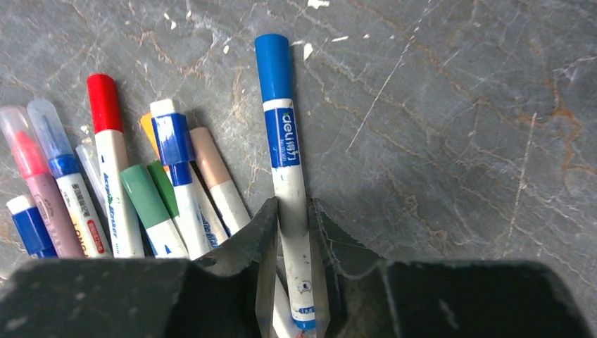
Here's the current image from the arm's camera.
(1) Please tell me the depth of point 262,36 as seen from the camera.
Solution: about 13.9 centimetres
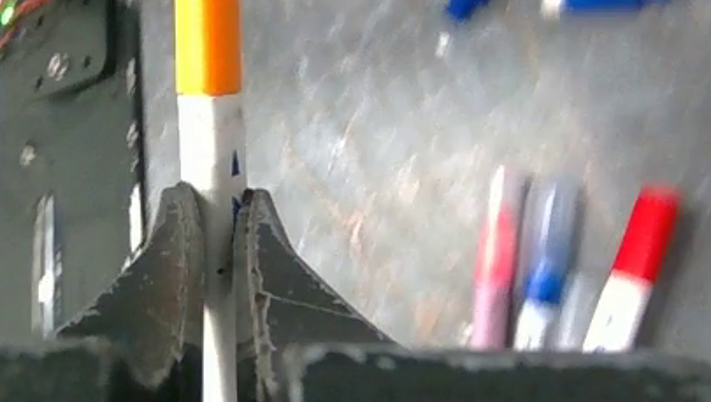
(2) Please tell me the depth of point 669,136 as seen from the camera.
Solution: about 26.2 centimetres
